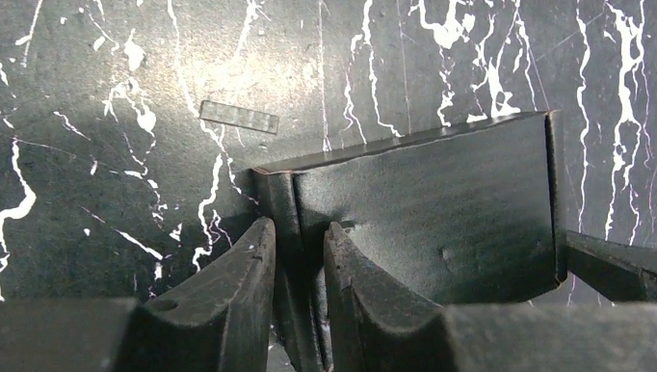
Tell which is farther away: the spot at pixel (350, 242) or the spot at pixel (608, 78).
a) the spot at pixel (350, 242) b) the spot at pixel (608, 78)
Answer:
b
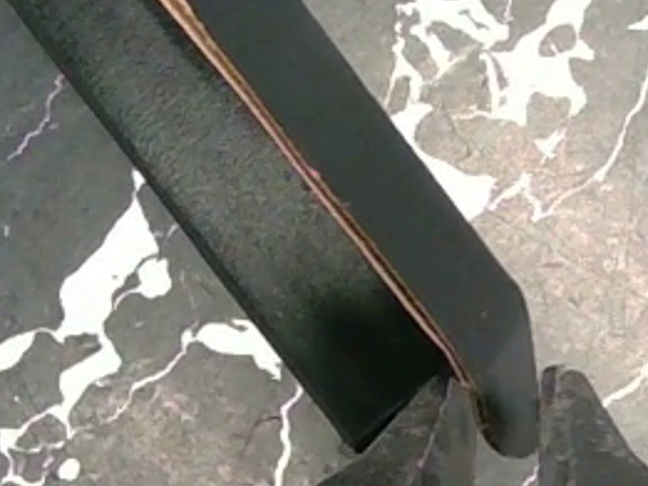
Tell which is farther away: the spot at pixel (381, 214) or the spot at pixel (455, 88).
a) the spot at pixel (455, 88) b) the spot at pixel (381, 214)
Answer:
a
